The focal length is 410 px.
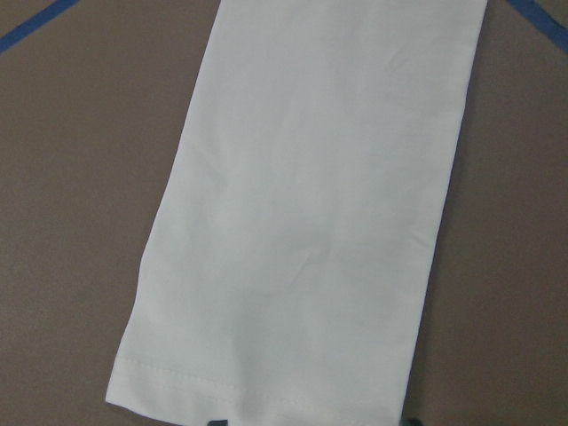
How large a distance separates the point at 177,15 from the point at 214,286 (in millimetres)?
147

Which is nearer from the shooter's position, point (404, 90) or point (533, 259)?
point (533, 259)

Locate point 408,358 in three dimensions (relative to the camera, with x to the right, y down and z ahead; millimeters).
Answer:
(49, 57, 164)

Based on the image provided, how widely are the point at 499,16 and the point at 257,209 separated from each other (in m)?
0.149

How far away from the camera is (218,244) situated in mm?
186

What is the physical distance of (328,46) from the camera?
8.06 inches

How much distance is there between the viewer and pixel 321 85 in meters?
0.200

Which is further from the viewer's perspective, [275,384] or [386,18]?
[386,18]

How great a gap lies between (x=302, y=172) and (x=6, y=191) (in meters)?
0.148

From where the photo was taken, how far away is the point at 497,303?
16.6 cm

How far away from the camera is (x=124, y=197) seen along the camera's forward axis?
198mm

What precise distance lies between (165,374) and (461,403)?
0.391 feet

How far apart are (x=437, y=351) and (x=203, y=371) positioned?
96 mm

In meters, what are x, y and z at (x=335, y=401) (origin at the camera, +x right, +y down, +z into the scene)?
(0.020, 0.074, 0.163)

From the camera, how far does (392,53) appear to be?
199mm

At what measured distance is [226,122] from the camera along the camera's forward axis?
0.201 meters

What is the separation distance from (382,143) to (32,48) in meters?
0.198

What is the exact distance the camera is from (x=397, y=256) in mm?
174

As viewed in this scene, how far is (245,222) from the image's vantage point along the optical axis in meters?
0.187

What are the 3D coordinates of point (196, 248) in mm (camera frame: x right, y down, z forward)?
(-40, 15, 186)

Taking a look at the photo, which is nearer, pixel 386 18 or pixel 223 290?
pixel 223 290
